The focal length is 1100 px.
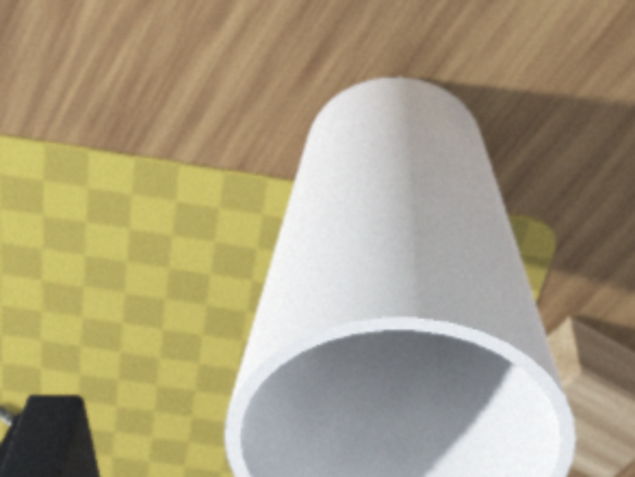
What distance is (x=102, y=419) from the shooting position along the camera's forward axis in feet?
1.267

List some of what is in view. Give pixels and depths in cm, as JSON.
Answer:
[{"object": "cup", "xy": [397, 397], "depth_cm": 27.6}, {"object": "block", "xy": [610, 400], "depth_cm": 33.4}]

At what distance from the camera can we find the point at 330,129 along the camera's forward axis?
28.5 centimetres

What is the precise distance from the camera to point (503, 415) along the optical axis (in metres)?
0.256

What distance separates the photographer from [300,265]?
23.4 centimetres

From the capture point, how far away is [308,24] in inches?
11.41

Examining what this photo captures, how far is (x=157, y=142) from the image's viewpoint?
12.41 inches

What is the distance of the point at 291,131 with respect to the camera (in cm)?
31.1
